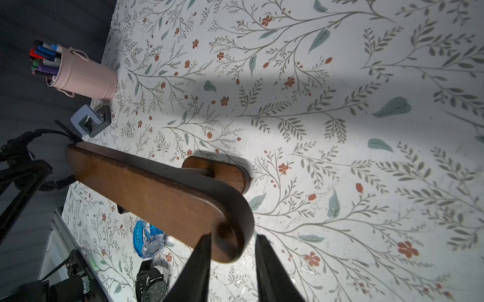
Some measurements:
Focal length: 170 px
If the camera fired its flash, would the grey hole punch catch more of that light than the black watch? No
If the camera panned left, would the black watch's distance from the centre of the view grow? No
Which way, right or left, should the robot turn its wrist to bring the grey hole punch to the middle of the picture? Left
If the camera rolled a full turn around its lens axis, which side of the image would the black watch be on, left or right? Left
